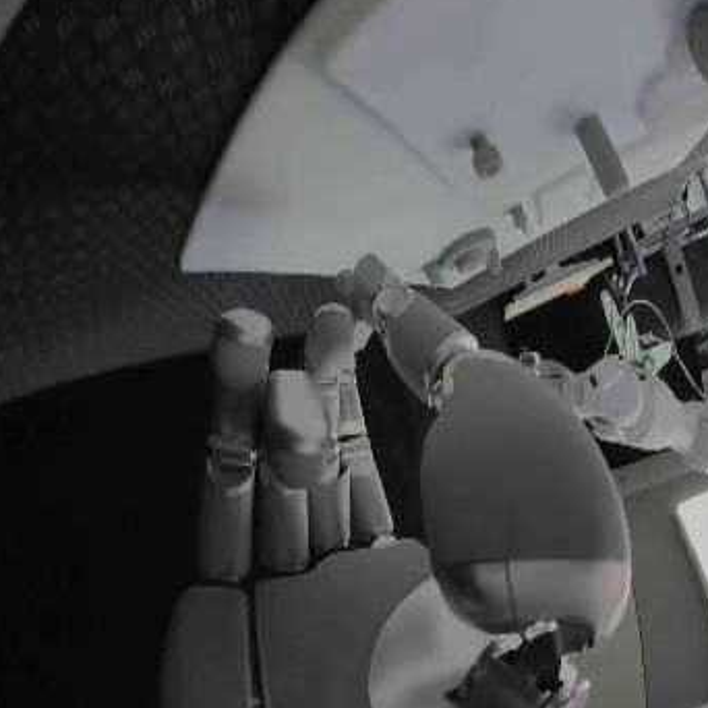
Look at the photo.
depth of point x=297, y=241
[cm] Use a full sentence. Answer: Seen from the camera, point x=297, y=241 lies at a depth of 15.8 cm.
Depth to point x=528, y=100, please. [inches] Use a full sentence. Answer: The range from the camera to point x=528, y=100 is 3.3 in.
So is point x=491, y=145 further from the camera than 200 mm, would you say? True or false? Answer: false
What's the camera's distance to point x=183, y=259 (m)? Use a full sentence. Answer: The z-distance from the camera to point x=183, y=259 is 0.129 m.
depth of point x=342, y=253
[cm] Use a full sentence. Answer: Point x=342, y=253 appears at a camera distance of 19.3 cm.
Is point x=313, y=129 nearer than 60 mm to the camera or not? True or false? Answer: false
